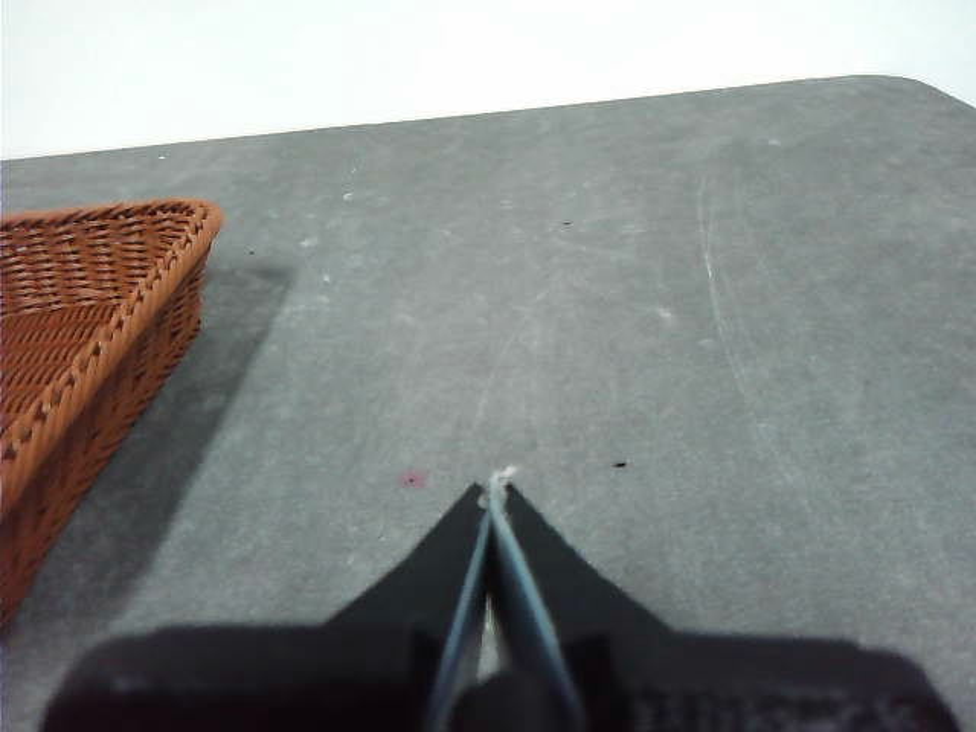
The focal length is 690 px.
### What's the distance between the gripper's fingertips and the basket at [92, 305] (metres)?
Around 0.383 metres, I'd say.

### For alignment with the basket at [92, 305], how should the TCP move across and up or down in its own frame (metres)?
Go 0.247 metres left and 0.046 metres down.

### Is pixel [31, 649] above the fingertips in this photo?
No.

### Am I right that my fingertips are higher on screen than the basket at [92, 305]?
No.

